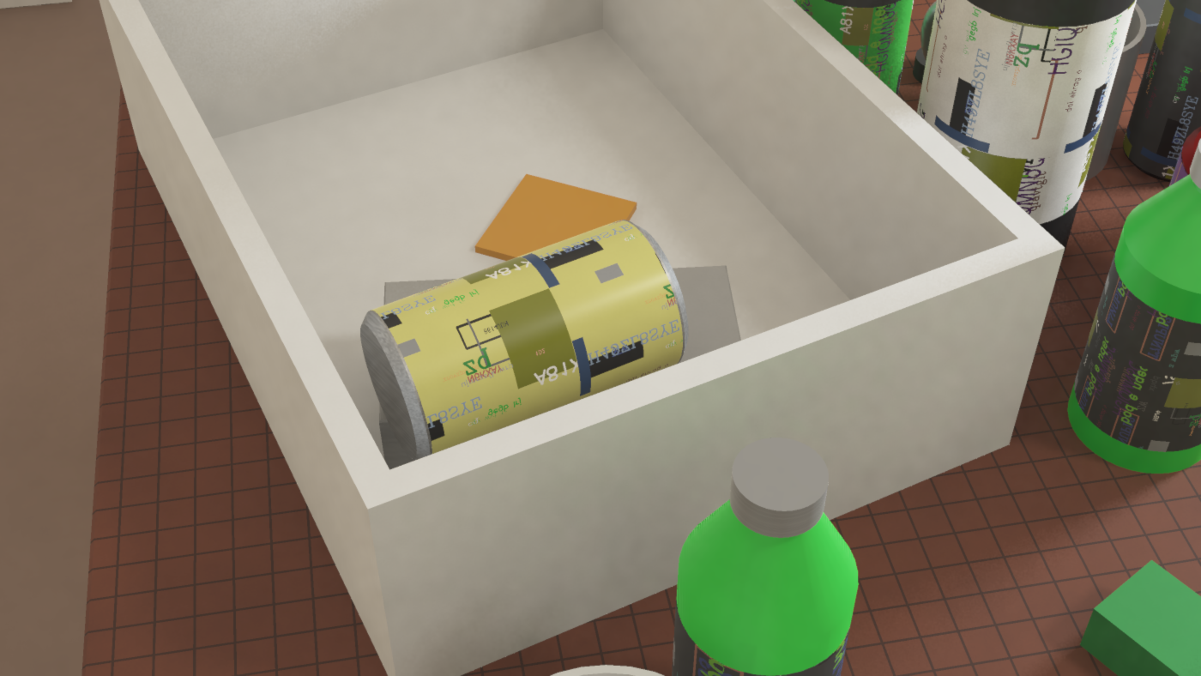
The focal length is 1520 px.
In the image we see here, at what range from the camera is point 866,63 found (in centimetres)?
77.6

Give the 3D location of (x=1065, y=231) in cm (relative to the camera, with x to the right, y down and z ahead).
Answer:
(23.6, -5.4, 77.2)

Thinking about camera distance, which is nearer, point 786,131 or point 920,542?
point 920,542

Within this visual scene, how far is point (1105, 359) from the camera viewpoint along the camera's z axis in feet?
2.19

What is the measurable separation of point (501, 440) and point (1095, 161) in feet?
1.45

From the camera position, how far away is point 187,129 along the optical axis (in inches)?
26.51

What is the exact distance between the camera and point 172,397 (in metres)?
0.72

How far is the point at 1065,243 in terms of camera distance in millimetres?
782

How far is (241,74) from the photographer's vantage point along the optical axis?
2.765 ft

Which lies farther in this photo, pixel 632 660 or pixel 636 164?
pixel 636 164

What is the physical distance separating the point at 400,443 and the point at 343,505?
6.1 cm

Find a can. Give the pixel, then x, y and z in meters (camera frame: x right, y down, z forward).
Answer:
(524,337), at (-0.030, 0.000, 0.595)

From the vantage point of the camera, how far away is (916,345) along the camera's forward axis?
24.11 inches

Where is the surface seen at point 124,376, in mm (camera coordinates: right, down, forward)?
(-229, 18, 732)

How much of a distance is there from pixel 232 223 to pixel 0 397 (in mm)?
1268

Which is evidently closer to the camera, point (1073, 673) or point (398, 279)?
point (1073, 673)

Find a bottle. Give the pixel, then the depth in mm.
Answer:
[766, 574], 480 mm

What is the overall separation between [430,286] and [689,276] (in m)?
0.12

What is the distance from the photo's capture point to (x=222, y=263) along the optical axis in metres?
0.67
